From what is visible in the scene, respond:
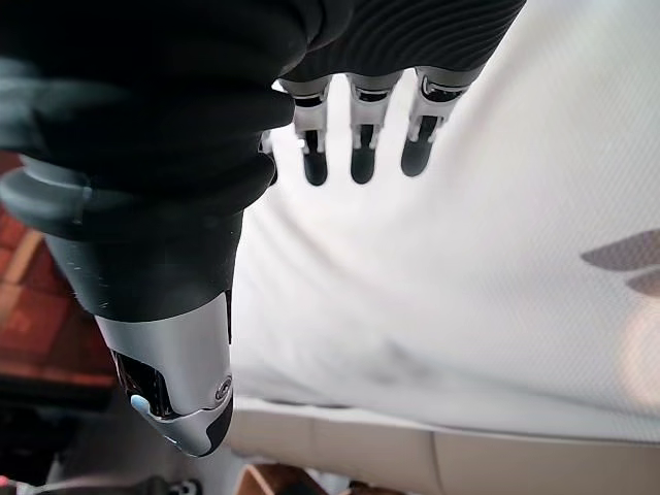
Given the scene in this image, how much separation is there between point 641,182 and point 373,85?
0.547 feet

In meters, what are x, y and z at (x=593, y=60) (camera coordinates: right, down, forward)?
(0.175, -0.129, 0.204)

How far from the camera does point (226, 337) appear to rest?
0.266ft

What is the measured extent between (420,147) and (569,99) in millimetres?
129

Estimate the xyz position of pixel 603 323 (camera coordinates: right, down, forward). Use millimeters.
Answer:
(162, 34, 183)

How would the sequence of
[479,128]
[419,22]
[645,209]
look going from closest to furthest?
[419,22] → [645,209] → [479,128]

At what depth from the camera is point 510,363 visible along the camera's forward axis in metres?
0.217

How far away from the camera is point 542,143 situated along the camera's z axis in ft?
0.672

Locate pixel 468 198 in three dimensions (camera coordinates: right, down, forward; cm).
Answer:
(10.5, -4.5, 22.5)

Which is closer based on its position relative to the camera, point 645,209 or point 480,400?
point 645,209

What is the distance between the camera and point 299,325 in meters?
0.339

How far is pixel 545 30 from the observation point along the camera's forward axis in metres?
0.232

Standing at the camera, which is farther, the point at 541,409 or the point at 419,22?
the point at 541,409

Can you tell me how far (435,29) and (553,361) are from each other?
8.10 inches

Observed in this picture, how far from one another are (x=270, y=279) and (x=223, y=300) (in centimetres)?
30.4

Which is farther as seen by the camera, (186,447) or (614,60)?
(614,60)

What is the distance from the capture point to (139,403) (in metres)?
0.078

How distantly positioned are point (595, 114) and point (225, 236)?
23.9cm

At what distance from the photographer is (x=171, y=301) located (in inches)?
2.52

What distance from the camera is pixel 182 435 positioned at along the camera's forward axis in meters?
0.086

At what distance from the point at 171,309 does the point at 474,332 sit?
217 mm

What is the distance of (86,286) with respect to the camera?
60 millimetres

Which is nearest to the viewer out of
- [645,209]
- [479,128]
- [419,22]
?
[419,22]
